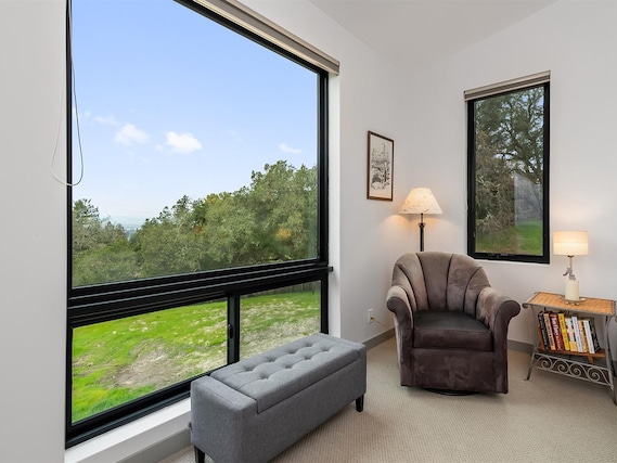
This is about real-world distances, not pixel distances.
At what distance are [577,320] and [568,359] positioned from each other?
14.6 inches

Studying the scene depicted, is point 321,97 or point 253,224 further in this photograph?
point 321,97

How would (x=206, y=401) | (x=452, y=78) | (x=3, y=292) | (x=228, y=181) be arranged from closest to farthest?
(x=3, y=292) < (x=206, y=401) < (x=228, y=181) < (x=452, y=78)

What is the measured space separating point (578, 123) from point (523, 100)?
0.53 m

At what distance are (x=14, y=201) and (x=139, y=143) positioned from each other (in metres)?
0.64

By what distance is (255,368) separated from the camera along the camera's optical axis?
5.74 feet

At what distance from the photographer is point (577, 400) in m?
2.13

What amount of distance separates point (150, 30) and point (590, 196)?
3.24 metres

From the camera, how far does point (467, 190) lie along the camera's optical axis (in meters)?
3.31

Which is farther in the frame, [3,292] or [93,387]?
[93,387]

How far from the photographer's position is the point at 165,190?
1871 millimetres

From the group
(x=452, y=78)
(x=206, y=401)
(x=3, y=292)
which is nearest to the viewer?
(x=3, y=292)

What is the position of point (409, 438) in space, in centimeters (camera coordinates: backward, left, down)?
(-180, -54, 110)

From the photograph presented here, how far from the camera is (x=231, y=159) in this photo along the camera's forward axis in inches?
85.7

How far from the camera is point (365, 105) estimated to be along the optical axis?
3018mm

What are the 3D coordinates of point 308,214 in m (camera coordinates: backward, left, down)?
(-2.72, 0.00, -0.14)

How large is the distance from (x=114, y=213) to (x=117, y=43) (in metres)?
0.81

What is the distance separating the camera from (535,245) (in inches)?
116

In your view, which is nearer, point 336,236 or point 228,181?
point 228,181

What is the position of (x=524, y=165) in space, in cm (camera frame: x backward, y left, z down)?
(-302, -195, -60)

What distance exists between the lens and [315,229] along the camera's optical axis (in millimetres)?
2775

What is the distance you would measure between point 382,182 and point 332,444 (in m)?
2.21

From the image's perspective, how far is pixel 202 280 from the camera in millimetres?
1973
